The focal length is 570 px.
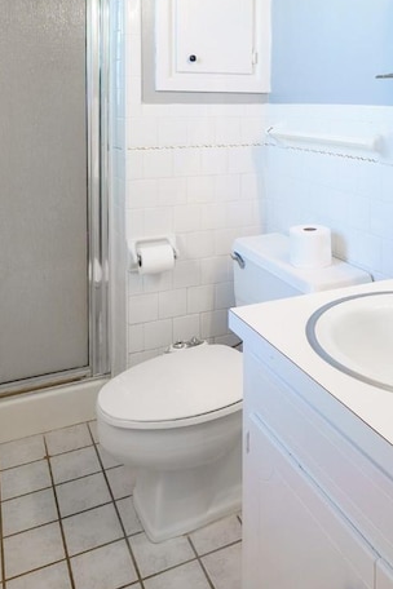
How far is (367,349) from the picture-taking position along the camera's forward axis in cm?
125

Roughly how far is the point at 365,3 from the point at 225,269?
1238 millimetres

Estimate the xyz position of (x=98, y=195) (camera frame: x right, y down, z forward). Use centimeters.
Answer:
(-41, -43, 248)

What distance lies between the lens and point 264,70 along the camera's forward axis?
2.24 m

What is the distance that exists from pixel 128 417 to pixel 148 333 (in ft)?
2.27

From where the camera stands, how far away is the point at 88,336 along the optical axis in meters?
2.64

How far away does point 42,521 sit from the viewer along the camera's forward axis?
2.07 m

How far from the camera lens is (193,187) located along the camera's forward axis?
90.6 inches

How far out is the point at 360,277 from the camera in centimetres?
175

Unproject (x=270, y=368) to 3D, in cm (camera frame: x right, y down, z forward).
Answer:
(15, 14, 117)

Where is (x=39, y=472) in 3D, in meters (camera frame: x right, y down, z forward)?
(-0.54, 0.60, 2.31)

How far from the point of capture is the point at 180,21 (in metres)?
2.07

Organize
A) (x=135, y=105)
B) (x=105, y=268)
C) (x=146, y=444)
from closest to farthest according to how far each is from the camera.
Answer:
(x=146, y=444) < (x=135, y=105) < (x=105, y=268)

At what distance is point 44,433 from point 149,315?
63cm

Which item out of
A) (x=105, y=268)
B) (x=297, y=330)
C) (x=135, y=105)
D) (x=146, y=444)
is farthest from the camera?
(x=105, y=268)

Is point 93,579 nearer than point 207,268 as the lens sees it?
Yes

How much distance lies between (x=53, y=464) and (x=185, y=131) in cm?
132

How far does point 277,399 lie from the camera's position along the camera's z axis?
117cm

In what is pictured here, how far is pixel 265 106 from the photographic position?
2.31m

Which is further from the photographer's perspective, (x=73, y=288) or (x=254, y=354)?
(x=73, y=288)

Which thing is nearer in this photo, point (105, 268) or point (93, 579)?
point (93, 579)

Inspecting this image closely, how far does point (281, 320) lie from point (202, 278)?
1.23 metres

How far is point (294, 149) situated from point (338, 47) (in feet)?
1.53
